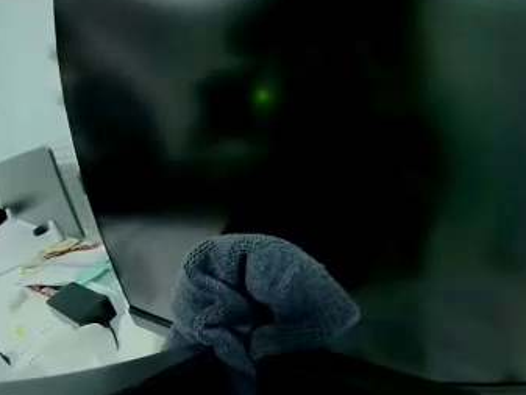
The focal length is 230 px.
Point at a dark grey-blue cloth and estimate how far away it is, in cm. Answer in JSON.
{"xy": [252, 298], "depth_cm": 9.5}
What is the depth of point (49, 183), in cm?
46.8
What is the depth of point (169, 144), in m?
0.099
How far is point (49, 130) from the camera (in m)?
0.433
